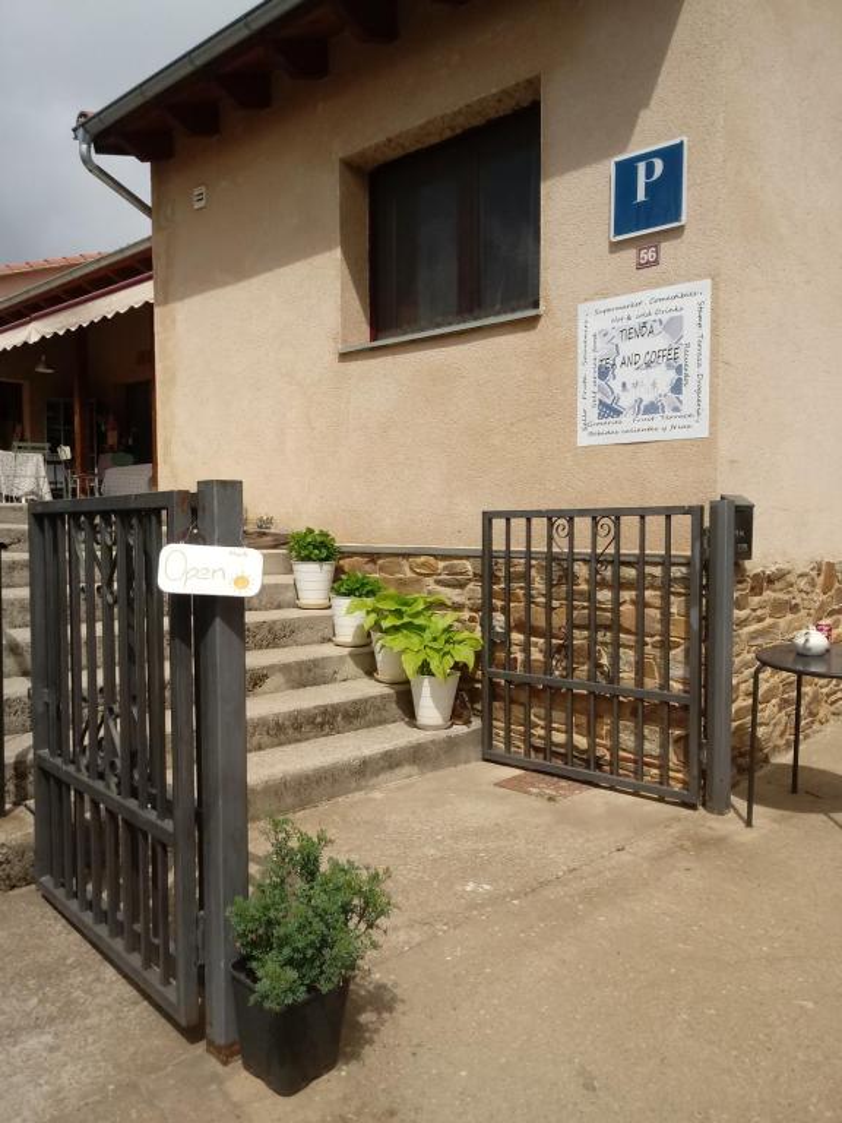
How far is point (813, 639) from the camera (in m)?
3.744
